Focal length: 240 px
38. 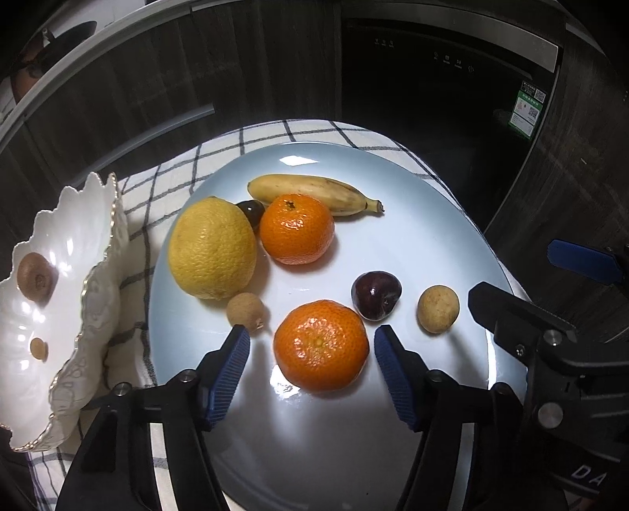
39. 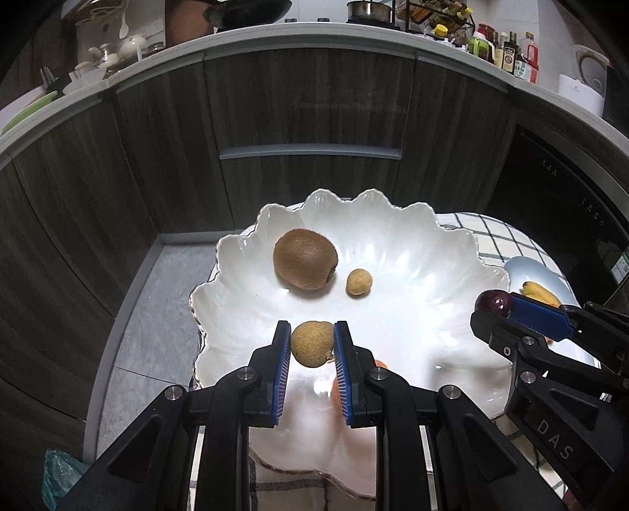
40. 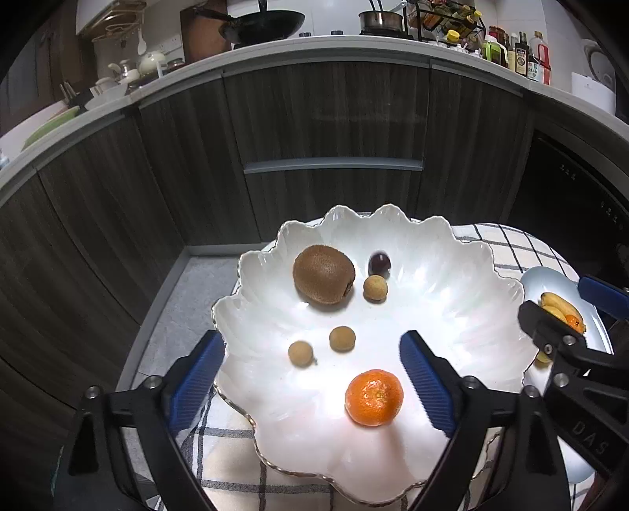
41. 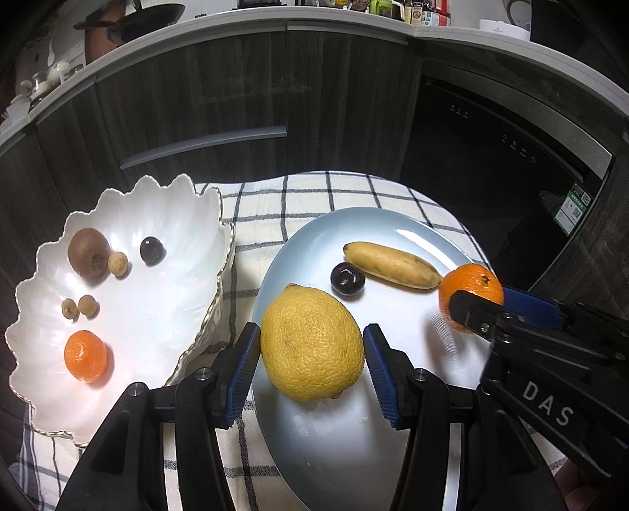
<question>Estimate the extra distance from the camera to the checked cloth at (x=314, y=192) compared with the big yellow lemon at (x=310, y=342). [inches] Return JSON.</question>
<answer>{"value_in": 8.4}</answer>
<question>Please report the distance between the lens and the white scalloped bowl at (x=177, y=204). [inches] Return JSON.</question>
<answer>{"value_in": 9.2}</answer>
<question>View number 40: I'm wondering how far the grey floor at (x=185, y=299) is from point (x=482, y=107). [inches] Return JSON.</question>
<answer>{"value_in": 51.7}</answer>
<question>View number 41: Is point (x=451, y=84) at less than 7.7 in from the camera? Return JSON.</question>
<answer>{"value": false}</answer>
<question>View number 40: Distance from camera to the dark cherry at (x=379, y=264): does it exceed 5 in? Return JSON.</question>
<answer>{"value": true}</answer>
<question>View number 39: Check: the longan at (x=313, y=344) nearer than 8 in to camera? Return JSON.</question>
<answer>{"value": true}</answer>
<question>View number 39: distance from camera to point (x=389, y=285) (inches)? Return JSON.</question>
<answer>{"value_in": 10.1}</answer>
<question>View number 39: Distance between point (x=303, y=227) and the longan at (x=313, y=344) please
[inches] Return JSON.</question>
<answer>{"value_in": 7.0}</answer>
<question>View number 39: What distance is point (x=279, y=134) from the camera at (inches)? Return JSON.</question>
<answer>{"value_in": 25.7}</answer>
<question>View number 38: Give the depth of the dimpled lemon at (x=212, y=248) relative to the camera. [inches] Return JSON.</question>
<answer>{"value_in": 4.6}</answer>
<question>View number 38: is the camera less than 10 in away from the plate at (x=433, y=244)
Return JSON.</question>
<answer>{"value": true}</answer>
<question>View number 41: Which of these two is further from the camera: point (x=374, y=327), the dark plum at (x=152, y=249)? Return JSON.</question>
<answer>{"value": "dark plum at (x=152, y=249)"}</answer>
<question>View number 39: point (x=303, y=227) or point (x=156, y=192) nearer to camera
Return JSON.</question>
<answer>{"value": "point (x=303, y=227)"}</answer>
